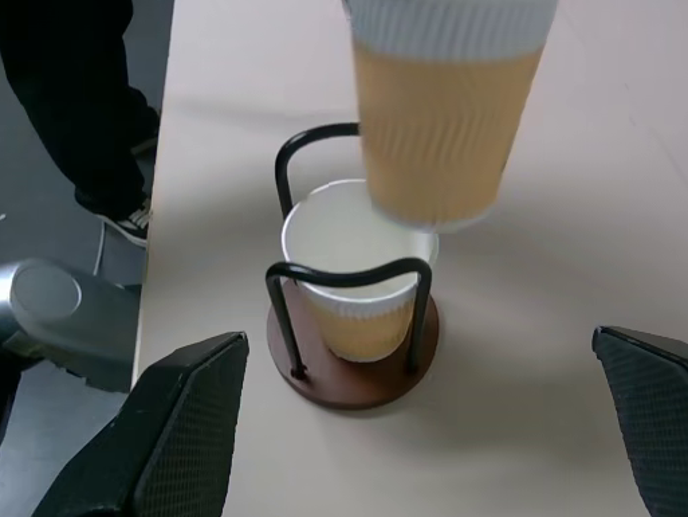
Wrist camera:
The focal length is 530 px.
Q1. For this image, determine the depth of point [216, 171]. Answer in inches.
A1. 15.5 in.

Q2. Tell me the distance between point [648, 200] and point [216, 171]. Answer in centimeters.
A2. 31.1 cm.

